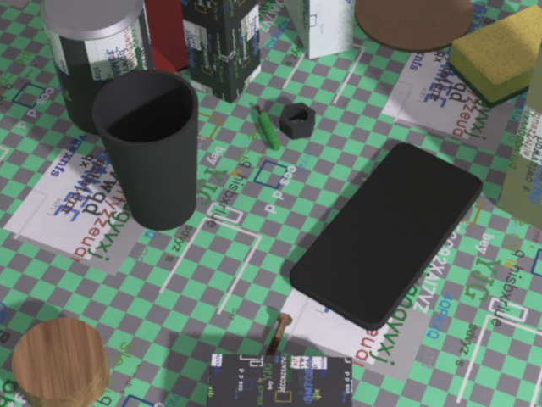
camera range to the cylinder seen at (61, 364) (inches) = 24.3
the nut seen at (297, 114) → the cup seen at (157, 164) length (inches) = 6.6
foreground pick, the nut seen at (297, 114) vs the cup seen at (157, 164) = cup
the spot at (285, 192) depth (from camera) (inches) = 28.7
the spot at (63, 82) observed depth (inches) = 28.8
